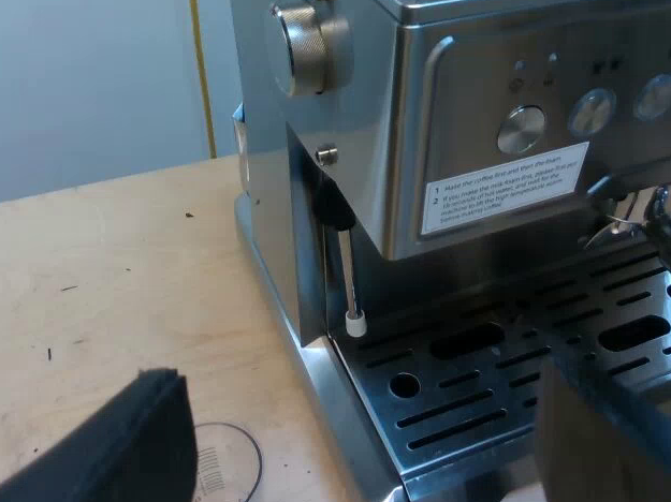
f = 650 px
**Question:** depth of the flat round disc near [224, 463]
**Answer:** Around 43.1 centimetres.

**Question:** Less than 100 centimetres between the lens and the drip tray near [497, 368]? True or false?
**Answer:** true

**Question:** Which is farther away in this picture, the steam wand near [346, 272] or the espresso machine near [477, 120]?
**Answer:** the steam wand

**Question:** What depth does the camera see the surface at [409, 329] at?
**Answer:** Looks like 44.1 centimetres.

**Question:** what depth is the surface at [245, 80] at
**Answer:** Around 41.5 centimetres.

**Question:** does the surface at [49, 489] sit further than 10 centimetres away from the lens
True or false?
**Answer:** false

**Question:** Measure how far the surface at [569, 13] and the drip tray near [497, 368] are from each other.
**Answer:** I'd say 26.3 centimetres.

